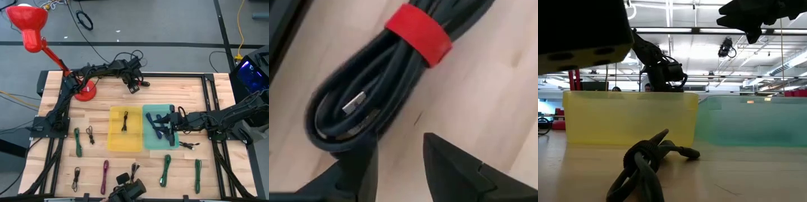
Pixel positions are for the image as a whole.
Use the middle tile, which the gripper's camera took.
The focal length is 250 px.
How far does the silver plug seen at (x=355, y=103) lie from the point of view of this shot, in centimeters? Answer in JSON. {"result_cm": 10.5}
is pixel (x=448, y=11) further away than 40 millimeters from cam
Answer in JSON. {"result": true}
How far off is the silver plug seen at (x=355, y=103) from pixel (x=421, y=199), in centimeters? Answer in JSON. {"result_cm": 5.7}
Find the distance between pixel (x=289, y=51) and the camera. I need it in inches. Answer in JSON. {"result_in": 4.4}
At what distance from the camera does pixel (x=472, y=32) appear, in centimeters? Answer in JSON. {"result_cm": 12.1}
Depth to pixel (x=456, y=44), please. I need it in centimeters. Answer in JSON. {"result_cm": 12.0}
